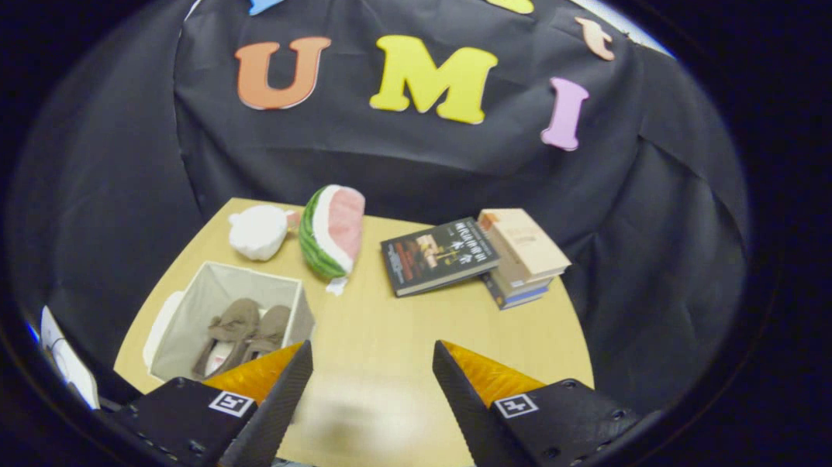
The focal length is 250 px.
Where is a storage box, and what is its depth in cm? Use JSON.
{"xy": [222, 284], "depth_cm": 40.3}
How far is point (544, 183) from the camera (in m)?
0.777
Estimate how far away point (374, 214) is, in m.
0.917
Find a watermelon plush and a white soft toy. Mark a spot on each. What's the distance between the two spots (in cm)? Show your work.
Watermelon plush: at (335, 207), depth: about 60.5 cm
White soft toy: at (260, 226), depth: about 56.2 cm
Offset in the image plane: about 19.2 cm
Depth offset = 60.5 - 56.2 = 4.3 cm
Total distance = sqrt(offset in the image plane^2 + depth offset^2) = sqrt(19.2^2 + 4.3^2) = 19.7 cm
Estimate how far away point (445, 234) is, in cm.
63.3
